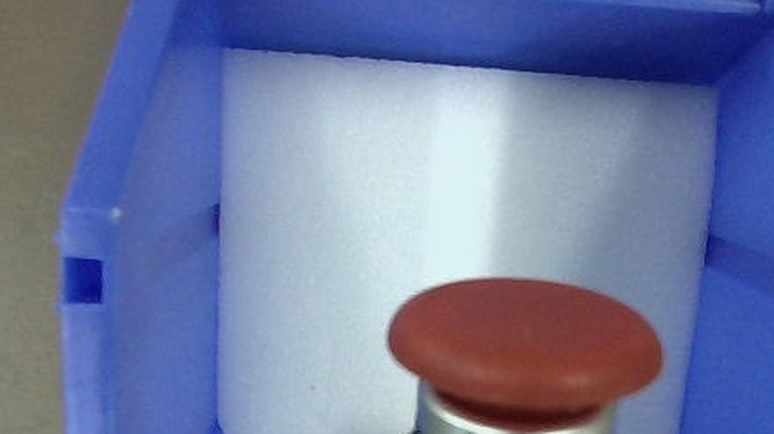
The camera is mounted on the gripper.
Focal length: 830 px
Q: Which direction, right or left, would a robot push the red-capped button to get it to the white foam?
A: left
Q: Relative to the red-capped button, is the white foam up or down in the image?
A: up
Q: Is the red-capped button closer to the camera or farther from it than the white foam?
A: closer
